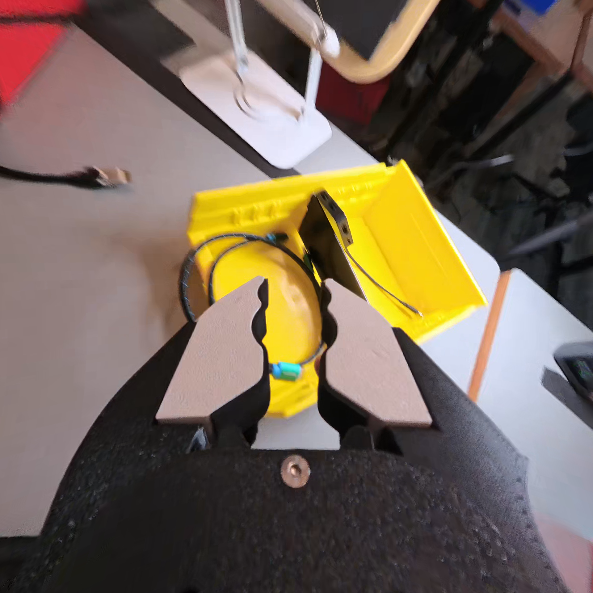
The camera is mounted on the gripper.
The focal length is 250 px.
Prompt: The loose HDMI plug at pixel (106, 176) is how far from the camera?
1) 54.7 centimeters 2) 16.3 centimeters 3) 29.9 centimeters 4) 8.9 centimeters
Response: 3) 29.9 centimeters

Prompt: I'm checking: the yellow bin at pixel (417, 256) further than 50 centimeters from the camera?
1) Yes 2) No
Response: 2) No

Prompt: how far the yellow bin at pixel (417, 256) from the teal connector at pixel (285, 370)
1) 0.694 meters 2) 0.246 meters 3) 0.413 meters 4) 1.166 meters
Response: 2) 0.246 meters

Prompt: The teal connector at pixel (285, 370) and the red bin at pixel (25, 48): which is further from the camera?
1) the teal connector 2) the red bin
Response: 2) the red bin

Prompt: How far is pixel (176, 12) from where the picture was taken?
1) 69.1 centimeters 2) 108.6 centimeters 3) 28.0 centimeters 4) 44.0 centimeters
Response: 4) 44.0 centimeters

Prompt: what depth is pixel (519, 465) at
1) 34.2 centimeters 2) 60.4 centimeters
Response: 1) 34.2 centimeters

